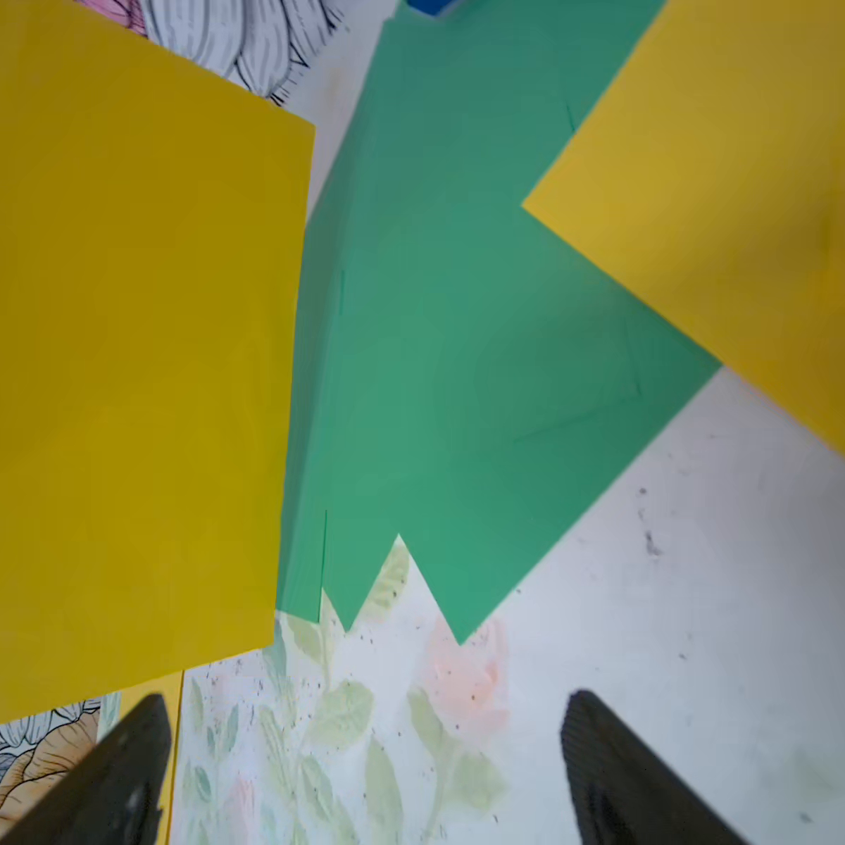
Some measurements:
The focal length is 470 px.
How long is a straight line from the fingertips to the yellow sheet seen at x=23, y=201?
Approximately 0.230 meters.
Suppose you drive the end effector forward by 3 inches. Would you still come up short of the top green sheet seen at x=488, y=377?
yes
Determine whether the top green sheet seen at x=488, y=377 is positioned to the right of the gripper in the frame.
yes
